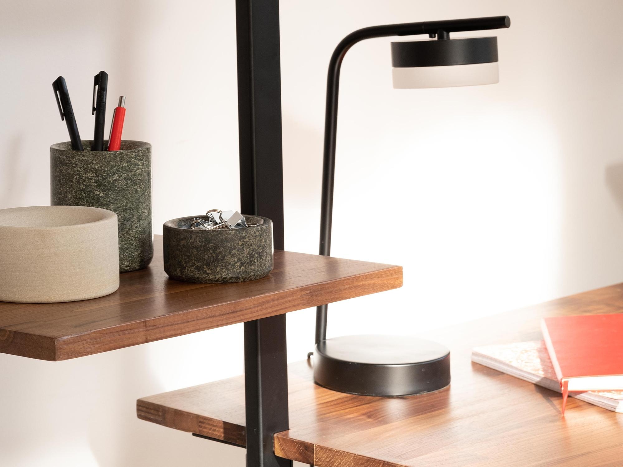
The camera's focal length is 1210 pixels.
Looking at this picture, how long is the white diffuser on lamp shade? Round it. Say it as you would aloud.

ten centimetres

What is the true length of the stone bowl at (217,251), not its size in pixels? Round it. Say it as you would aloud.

nine centimetres

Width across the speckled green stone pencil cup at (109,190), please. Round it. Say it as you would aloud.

nine centimetres

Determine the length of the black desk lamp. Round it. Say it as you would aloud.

thirty-nine centimetres

